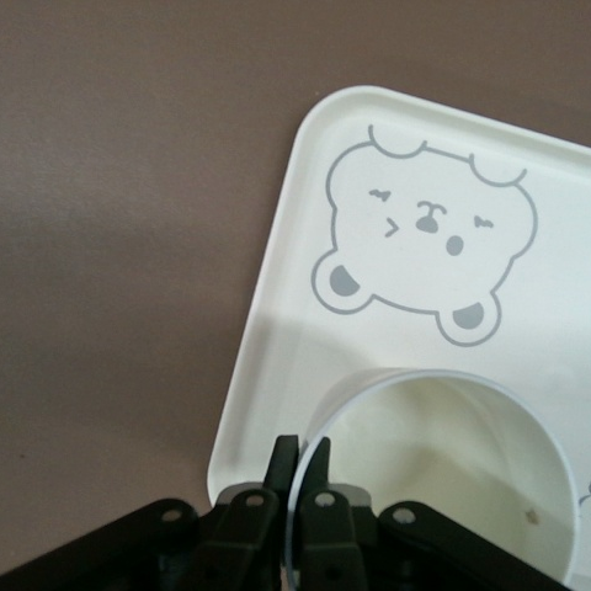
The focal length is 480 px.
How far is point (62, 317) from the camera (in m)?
0.232
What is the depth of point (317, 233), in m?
0.229
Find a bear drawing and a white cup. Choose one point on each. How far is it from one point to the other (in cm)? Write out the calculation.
Bear drawing: at (426, 239), depth ≈ 23.0 cm
White cup: at (450, 475), depth ≈ 19.7 cm
Difference across the image ≈ 10.2 cm
Depth difference = 23.0 − 19.7 = 3.3 cm
Distance = √(difference across the image² + depth difference²) = √(10.2² + 3.3²) = 10.7 cm
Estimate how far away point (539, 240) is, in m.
0.231
